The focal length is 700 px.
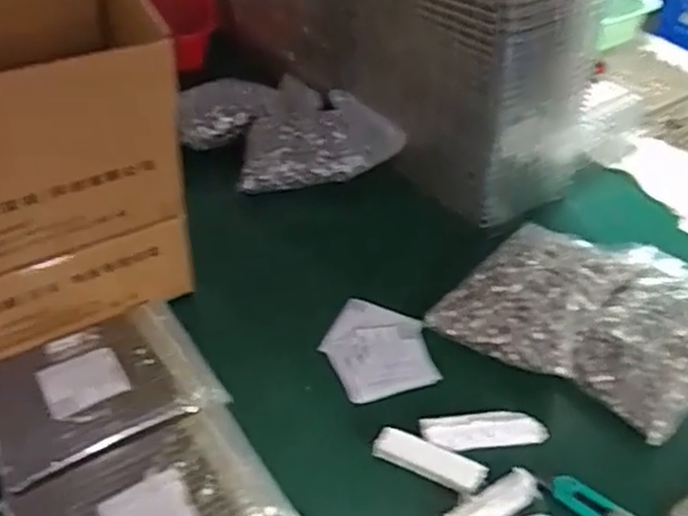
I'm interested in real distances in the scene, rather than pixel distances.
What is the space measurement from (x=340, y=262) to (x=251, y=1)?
1.484ft

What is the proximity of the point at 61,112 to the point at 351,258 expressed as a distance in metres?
0.575

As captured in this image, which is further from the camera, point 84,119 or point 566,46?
point 566,46

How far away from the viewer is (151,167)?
610 millimetres

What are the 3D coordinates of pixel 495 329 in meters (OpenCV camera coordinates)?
(0.149, 0.069, 0.692)

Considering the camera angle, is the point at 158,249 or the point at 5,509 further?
the point at 158,249

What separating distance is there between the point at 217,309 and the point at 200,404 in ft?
1.545

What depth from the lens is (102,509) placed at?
54.7 cm

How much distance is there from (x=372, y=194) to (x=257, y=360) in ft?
1.062

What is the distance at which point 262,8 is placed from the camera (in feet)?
3.662

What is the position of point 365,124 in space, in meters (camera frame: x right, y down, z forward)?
(0.029, -0.178, 0.918)

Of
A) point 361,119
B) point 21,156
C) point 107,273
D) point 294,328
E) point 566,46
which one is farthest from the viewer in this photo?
point 294,328

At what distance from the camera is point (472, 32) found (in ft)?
2.434

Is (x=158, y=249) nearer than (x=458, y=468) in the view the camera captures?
No

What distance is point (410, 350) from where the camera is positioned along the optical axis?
71.4 cm

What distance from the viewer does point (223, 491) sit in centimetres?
56.3

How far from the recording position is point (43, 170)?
1.811ft

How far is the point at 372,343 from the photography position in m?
0.713

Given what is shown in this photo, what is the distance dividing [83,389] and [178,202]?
18.5cm

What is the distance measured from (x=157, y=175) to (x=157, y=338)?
15.7 cm

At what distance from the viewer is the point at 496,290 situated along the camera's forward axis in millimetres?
714

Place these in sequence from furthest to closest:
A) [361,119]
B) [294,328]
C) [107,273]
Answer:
[294,328]
[361,119]
[107,273]

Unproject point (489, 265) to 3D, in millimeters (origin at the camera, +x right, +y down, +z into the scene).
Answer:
(156, 6, 752)
